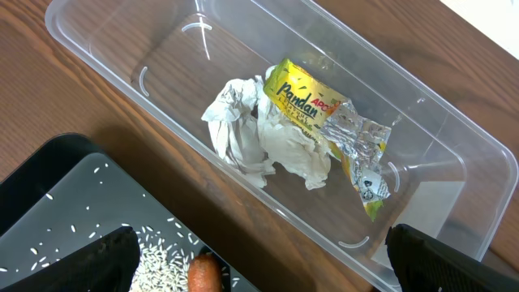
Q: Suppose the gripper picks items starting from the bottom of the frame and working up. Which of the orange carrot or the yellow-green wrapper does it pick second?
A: the yellow-green wrapper
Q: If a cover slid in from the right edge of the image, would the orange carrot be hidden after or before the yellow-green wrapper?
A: after
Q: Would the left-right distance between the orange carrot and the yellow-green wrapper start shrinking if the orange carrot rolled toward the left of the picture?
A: no
